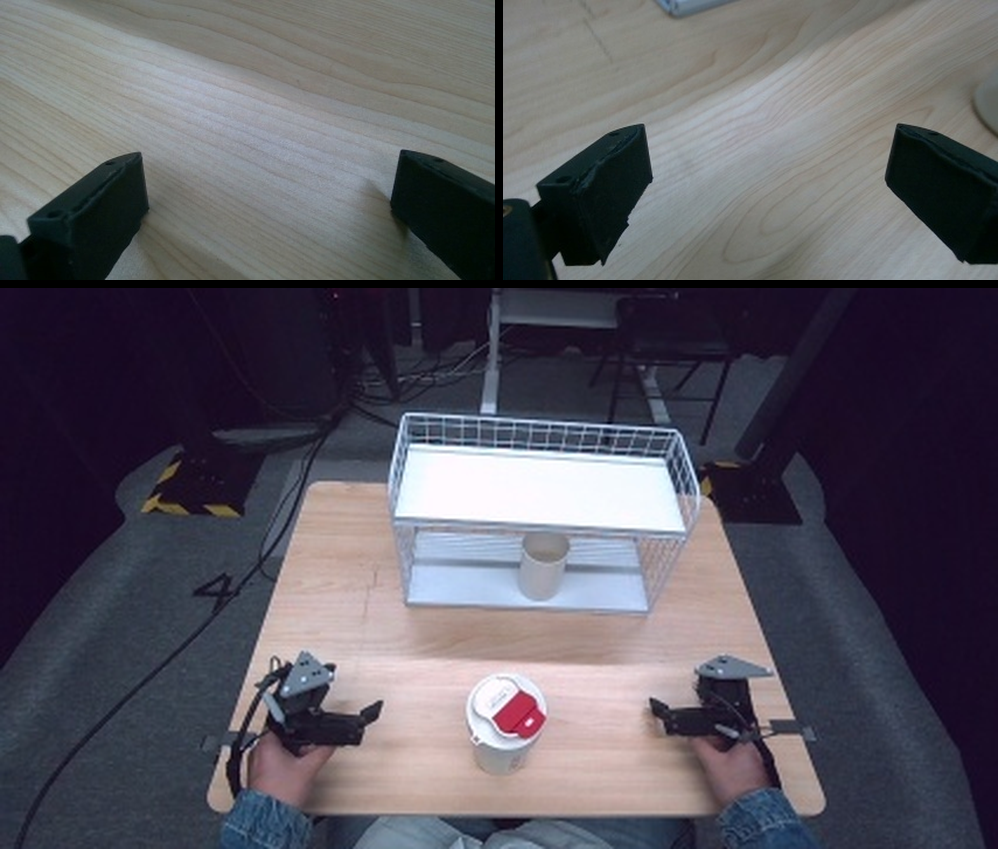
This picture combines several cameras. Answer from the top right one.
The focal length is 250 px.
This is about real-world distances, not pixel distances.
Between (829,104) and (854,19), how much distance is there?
11.9 centimetres

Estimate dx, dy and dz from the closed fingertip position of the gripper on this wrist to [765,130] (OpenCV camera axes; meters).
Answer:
(-0.001, -0.008, 0.049)

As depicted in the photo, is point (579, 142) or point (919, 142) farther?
point (579, 142)

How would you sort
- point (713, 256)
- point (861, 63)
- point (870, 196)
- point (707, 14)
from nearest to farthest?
point (713, 256)
point (870, 196)
point (861, 63)
point (707, 14)

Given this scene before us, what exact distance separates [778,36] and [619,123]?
0.470 feet

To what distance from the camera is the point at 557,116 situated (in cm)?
15.4

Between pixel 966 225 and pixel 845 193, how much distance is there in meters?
0.080

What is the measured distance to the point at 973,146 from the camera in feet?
0.548

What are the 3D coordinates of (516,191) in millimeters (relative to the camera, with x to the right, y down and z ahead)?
(-119, 26, 128)

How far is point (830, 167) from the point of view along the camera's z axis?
150 millimetres

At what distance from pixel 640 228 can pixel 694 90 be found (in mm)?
94

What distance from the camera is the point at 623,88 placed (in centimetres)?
17.1

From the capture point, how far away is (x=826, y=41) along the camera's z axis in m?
0.217

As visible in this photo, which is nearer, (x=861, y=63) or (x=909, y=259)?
(x=909, y=259)

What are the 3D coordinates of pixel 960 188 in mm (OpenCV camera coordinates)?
(53, 12, 63)

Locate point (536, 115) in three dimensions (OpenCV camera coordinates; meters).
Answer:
(-0.131, -0.015, 0.153)

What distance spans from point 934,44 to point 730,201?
233mm

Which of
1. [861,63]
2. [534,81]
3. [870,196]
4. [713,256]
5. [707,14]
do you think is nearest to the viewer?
[713,256]

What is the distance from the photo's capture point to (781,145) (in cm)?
15.6

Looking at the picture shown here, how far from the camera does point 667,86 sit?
0.572ft

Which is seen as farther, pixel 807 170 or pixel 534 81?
pixel 534 81

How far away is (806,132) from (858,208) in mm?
54

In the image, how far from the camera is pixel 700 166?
14.4 centimetres

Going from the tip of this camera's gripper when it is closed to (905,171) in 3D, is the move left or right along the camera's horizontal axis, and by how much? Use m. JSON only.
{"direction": "right", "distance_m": 0.039}

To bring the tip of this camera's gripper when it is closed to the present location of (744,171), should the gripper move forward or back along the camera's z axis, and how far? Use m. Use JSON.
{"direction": "forward", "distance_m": 0.033}

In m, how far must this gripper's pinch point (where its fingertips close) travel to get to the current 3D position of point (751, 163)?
0.039

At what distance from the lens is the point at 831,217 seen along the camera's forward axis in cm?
13.4
